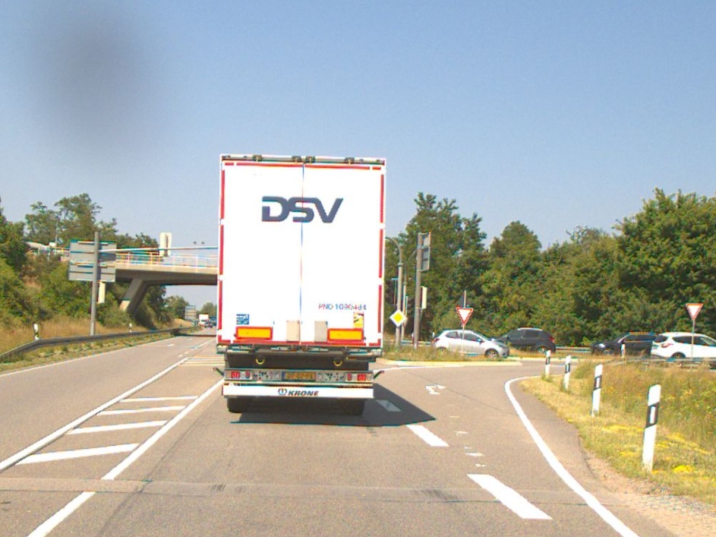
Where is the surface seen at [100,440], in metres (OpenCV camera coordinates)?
(-3.30, 2.09, 15.53)

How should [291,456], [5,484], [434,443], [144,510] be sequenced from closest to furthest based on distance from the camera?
[144,510] < [5,484] < [291,456] < [434,443]

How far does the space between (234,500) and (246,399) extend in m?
10.7

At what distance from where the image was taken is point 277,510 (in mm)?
9972

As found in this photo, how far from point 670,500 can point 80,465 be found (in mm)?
6015

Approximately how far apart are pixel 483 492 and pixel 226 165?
860 centimetres

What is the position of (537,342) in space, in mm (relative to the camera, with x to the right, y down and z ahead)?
(10391, 4120, 71611)

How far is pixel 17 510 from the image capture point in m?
9.57

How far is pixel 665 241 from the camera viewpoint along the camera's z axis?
7706 cm

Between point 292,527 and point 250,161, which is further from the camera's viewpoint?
point 250,161

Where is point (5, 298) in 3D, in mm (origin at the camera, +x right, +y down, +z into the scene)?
(-17338, 1433, 59762)

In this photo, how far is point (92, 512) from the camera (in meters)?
9.55

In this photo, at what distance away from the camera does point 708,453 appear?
16.7 meters

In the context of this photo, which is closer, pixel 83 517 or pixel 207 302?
pixel 83 517

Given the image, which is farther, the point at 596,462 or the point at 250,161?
the point at 250,161

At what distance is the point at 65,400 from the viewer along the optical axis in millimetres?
23254

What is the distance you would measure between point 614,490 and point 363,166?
7986mm

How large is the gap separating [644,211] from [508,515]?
7283 cm

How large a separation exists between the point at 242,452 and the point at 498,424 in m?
6.48

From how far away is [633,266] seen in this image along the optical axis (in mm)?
79751

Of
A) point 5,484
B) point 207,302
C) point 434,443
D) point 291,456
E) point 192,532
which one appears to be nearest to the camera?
point 192,532

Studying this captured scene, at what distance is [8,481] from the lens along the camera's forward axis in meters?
11.3

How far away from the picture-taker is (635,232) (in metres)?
80.2
